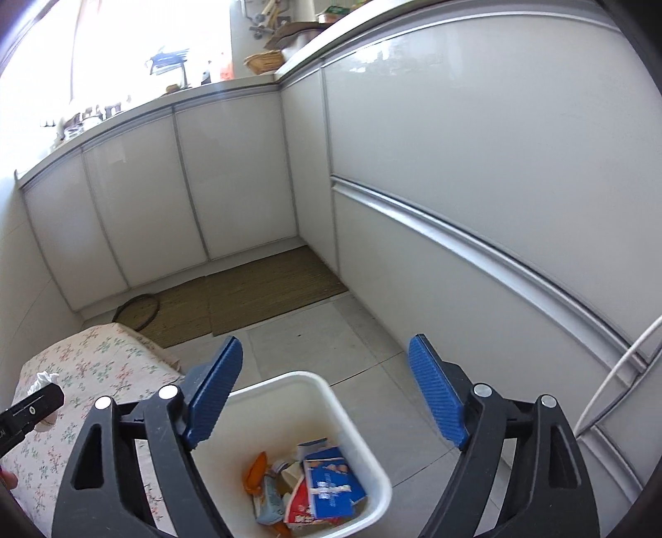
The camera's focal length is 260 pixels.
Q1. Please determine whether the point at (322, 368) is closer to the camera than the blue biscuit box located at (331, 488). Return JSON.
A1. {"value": false}

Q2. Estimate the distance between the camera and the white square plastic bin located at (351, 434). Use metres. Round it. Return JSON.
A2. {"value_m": 0.24}

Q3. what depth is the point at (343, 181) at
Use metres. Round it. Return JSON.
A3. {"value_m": 0.57}

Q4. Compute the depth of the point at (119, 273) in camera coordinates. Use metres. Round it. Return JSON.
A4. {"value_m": 0.81}

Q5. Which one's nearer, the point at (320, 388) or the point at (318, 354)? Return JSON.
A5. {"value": "point at (320, 388)"}

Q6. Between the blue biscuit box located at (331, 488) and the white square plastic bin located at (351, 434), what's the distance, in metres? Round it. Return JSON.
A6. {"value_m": 0.12}

